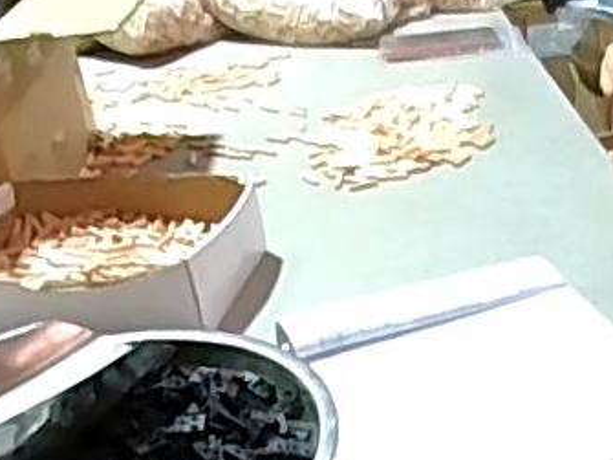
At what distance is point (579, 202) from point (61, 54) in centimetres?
54.4

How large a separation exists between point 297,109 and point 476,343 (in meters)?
0.576

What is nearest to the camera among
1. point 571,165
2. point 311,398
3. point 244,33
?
point 311,398

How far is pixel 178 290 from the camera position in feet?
2.471

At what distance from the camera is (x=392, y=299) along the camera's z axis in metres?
0.757

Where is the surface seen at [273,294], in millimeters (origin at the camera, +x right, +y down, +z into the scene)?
(-26, 51, 836)

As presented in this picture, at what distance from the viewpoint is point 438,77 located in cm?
125.3

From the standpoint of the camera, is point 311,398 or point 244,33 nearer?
point 311,398

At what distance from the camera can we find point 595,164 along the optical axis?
3.138 ft

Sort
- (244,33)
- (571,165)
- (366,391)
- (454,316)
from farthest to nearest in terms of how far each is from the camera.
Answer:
(244,33) > (571,165) > (454,316) > (366,391)

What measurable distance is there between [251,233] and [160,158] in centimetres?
30.1

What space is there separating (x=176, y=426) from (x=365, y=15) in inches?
37.57

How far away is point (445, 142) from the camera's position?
1.061 m

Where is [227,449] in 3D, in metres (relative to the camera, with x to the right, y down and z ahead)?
(-0.040, 0.112, 0.533)

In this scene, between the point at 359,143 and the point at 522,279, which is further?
the point at 359,143

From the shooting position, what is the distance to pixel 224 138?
3.801ft

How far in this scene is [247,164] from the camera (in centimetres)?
108.3

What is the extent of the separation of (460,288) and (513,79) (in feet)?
1.690

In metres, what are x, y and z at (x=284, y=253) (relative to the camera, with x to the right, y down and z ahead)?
(-0.018, 0.021, 0.895)

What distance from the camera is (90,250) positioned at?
87.3 cm

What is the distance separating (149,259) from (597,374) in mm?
375

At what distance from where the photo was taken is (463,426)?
629mm

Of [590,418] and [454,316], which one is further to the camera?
[454,316]
